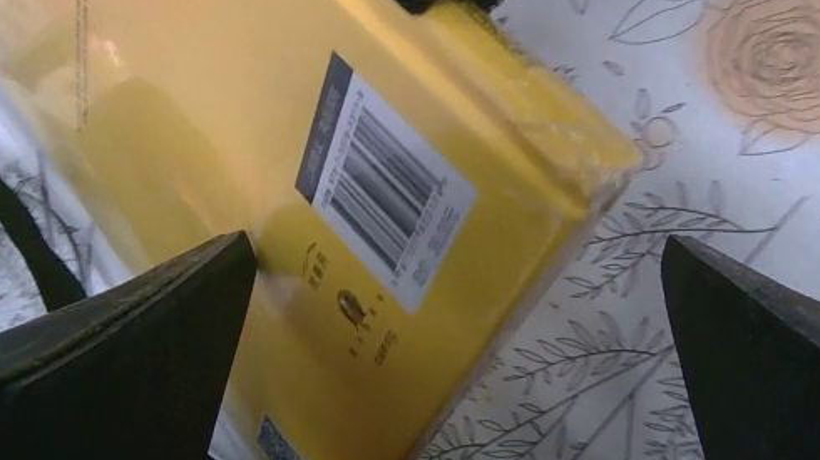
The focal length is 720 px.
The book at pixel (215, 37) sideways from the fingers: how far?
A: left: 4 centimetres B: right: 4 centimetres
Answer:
A
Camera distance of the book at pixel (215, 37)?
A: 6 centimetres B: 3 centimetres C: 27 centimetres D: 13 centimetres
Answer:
D
